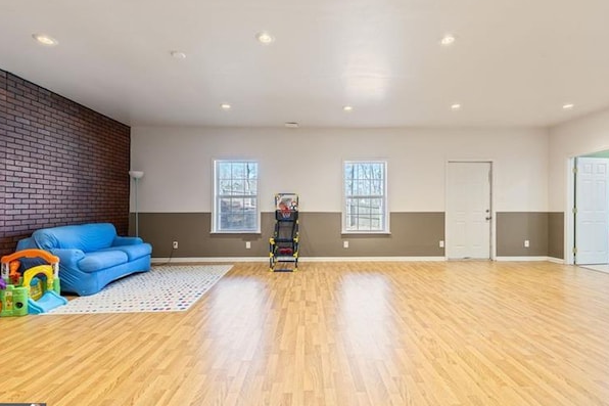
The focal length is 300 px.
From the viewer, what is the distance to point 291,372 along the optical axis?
1964mm

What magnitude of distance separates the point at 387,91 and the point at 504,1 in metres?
1.85

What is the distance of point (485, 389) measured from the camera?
5.79 feet

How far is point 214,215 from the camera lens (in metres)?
6.03

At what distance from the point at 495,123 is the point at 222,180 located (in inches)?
212

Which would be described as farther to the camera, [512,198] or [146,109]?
[512,198]

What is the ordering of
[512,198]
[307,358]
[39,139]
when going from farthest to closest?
[512,198]
[39,139]
[307,358]

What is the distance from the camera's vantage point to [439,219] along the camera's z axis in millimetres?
5990

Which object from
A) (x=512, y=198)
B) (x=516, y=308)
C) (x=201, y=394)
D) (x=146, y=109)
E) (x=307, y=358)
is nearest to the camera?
(x=201, y=394)

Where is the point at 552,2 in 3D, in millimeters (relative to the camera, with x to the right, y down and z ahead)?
(1884, -1520, 2246)

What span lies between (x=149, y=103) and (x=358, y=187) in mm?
3955

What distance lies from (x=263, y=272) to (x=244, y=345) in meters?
2.74

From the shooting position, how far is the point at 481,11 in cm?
236

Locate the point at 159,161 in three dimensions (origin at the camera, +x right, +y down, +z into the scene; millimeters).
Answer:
(-2889, -838, 6034)

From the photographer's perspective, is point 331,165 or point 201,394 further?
point 331,165

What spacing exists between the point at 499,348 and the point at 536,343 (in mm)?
363

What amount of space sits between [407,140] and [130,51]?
4870 mm

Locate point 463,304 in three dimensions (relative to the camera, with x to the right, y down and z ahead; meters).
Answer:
(1.81, 1.15, 3.34)

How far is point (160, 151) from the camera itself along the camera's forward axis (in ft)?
19.8

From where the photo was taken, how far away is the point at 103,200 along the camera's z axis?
5.29m

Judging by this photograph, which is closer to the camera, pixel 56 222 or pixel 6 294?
pixel 6 294

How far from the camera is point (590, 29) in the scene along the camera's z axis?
2579mm

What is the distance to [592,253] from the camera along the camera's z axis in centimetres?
551
